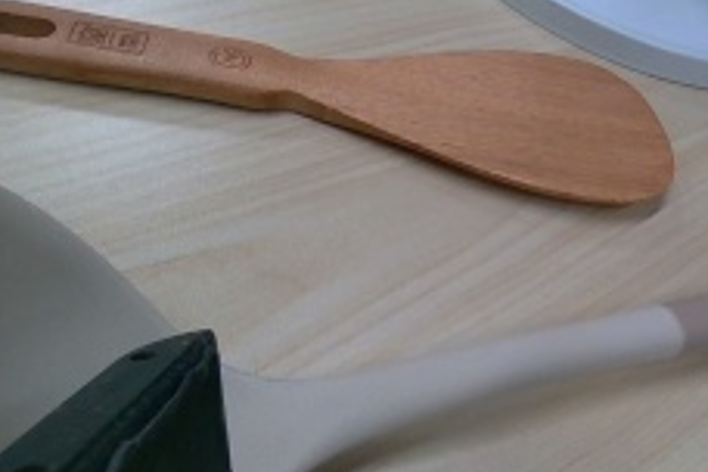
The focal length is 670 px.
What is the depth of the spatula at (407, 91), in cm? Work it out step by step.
Real size ≈ 20.9 cm
Endpoints: (7, 0), (669, 152)
Size in pixels = √((669 − 7)² + (152 − 0)²) = 679 px
Distance from the camera = focal length × real size / size in pixels = 670 × 20.9 / 679 = 20.6 cm
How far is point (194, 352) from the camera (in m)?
0.09
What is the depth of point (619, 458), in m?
0.16
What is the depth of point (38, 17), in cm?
18.9
